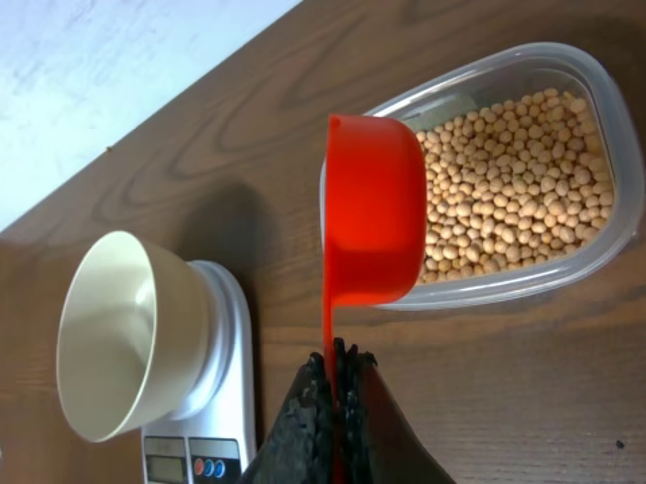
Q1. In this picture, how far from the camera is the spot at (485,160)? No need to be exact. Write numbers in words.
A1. twenty-three centimetres

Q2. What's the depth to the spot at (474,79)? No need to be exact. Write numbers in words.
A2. twenty-three centimetres

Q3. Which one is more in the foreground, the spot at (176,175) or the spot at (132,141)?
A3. the spot at (176,175)

